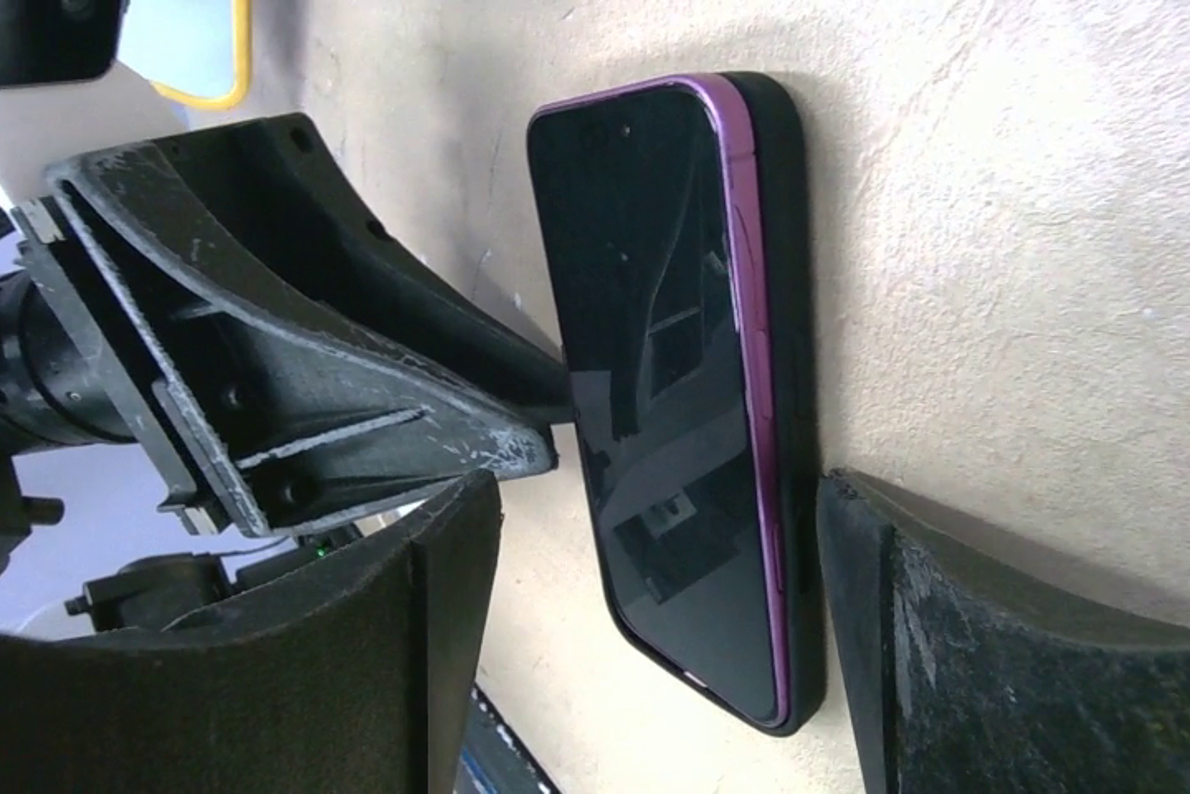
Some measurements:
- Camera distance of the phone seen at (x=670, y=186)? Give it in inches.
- Close to 5 in.
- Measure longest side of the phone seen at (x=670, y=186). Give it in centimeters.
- Probably 14 cm.
